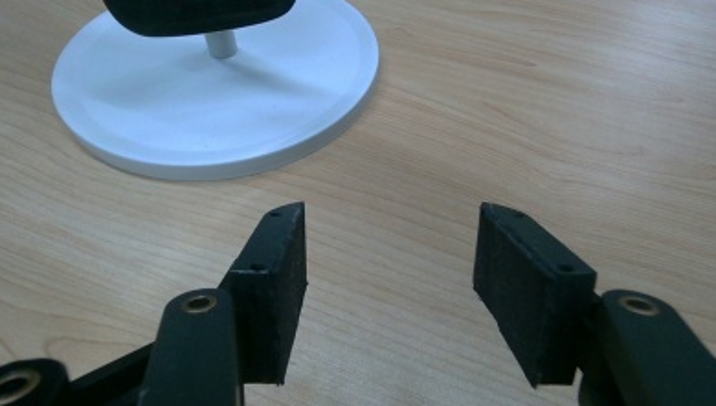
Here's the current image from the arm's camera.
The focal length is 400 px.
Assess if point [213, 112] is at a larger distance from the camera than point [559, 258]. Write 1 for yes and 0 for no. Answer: 1
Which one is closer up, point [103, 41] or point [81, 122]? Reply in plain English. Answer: Comparing point [103, 41] and point [81, 122], the smaller distance from the camera belongs to point [81, 122].
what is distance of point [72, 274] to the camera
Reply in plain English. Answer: The range from the camera to point [72, 274] is 18.0 centimeters.
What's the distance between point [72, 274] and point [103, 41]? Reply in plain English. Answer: Straight-line distance, point [72, 274] to point [103, 41]: 17.3 centimeters.
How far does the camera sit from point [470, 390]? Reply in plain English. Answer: The camera sees point [470, 390] at a depth of 15.5 centimeters.
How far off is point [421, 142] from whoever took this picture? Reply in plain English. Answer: The distance from the camera to point [421, 142] is 23.5 centimeters.
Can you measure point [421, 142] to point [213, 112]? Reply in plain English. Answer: A straight line from point [421, 142] to point [213, 112] would be 12.2 centimeters long.
